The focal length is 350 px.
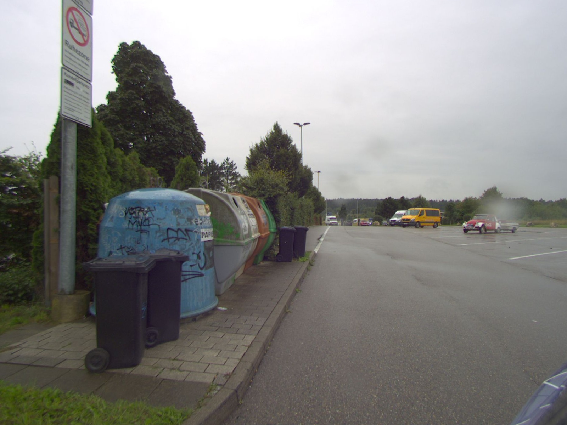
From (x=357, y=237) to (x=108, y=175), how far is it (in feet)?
50.4

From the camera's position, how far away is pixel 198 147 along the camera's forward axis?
12.6 metres

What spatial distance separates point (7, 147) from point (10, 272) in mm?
2238

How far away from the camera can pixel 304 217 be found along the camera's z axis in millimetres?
30049

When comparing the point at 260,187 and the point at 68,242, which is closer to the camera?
the point at 68,242

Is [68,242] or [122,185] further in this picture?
[122,185]

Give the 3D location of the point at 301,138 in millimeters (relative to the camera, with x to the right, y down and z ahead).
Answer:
(1894, -7509, 37157)

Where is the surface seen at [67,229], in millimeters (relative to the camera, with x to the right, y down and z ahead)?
(-3289, 253, 5244)

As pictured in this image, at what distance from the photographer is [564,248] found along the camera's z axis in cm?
1510

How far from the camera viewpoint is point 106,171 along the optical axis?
210 inches

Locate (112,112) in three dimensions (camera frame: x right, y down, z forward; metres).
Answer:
(-2.62, -1.47, 5.30)

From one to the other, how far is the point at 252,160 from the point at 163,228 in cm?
1674

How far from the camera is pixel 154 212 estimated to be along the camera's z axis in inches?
163

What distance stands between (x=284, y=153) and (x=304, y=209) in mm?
11503

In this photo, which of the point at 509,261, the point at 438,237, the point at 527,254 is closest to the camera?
the point at 509,261

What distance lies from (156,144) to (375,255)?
8.04 m

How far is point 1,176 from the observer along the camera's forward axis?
6.59 meters

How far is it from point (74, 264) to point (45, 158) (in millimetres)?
1556

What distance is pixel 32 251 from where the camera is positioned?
15.8 ft

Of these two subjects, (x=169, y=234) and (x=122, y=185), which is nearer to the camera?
(x=169, y=234)

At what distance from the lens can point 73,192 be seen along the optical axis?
508 cm

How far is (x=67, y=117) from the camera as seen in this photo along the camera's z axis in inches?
171

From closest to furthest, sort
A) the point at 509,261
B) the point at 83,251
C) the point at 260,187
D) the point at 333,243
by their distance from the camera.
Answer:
the point at 83,251 → the point at 260,187 → the point at 509,261 → the point at 333,243
